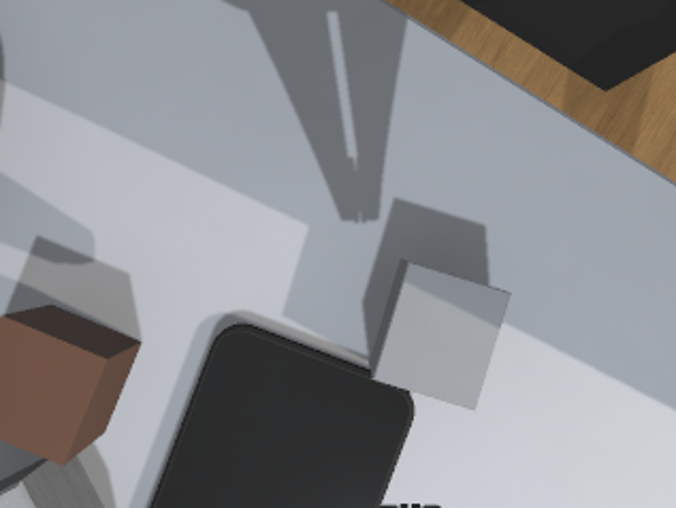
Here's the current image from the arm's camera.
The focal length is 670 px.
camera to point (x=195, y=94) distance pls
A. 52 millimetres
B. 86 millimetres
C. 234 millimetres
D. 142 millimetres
C
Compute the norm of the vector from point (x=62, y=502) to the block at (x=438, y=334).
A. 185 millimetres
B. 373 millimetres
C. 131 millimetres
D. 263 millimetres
C
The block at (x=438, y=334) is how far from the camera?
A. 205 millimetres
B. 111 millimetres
A
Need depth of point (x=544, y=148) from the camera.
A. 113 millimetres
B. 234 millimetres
B
